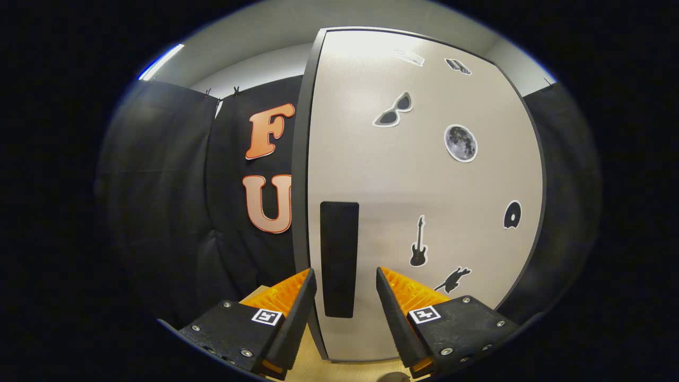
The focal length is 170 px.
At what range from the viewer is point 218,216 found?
81.4 cm

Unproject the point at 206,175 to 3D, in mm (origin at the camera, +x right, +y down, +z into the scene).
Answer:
(-822, -154, 783)

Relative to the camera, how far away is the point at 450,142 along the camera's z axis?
14.4cm

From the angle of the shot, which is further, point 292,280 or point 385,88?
point 385,88

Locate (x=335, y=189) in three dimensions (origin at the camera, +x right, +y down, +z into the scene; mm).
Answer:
(-8, -9, 157)

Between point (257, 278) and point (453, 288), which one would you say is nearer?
point (453, 288)

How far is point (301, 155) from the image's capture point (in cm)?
15.9

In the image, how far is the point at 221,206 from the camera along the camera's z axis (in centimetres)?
82.8

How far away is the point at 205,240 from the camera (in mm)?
732

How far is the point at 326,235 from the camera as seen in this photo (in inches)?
5.97

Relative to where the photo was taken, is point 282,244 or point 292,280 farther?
point 282,244

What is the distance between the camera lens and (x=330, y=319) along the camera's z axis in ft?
0.535

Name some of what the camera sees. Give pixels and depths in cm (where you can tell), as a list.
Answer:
- round dark sticker (512,215)
- shoe cabinet door (424,185): 15.0 cm
- guitar sticker (418,242): 15.3 cm
- black rectangular handle (339,259): 15.1 cm
- moon sticker (460,143): 14.2 cm
- dark animal sticker (453,279): 15.2 cm

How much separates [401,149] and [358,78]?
0.108 metres

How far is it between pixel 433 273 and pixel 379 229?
0.088 m

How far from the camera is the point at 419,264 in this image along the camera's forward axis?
15.4 centimetres

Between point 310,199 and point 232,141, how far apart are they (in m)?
0.993

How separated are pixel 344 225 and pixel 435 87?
0.204 m
